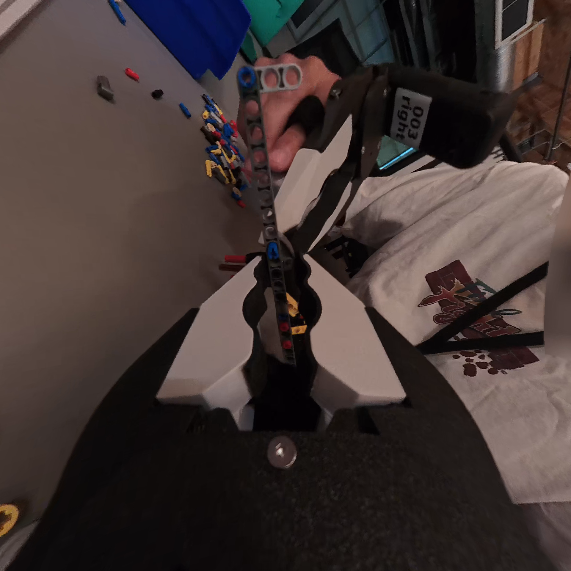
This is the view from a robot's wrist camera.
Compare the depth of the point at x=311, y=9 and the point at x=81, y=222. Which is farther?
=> point at x=311, y=9
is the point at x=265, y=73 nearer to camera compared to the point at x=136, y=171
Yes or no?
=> yes
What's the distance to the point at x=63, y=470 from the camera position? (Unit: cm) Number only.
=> 9.0
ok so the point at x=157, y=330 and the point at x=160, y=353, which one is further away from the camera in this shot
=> point at x=157, y=330
